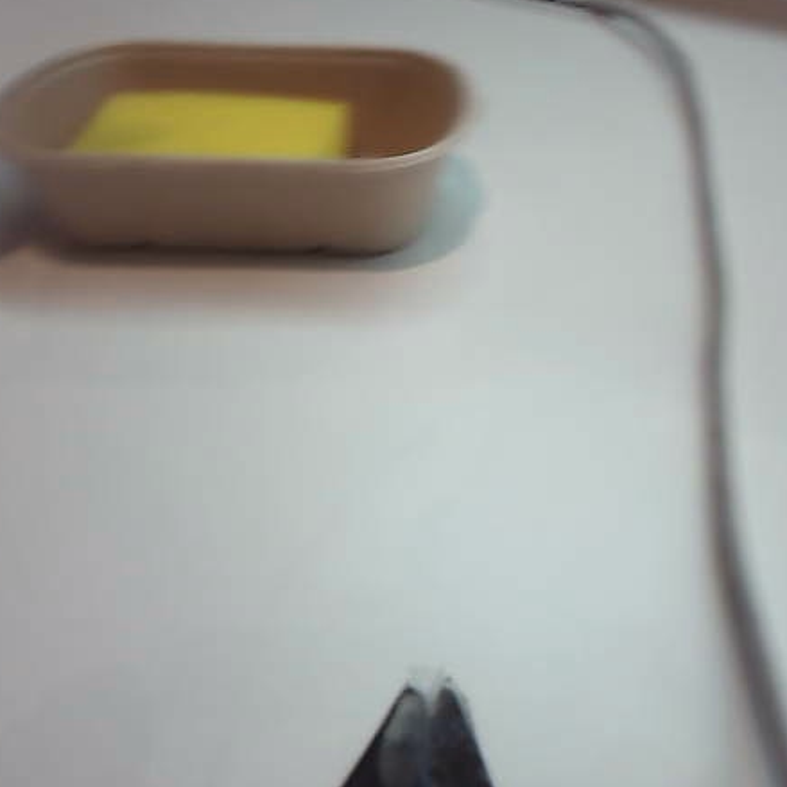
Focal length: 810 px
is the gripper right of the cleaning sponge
yes

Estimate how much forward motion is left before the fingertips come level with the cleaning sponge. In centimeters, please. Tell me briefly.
29.3 cm.

